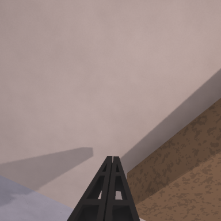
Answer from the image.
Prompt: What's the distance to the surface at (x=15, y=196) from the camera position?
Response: roughly 0.226 meters

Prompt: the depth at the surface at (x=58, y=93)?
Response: roughly 0.134 meters

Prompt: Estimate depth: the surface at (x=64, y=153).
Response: roughly 0.169 meters

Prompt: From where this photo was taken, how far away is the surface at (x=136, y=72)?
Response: roughly 0.114 meters

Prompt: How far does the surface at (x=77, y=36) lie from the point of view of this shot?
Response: roughly 0.109 meters

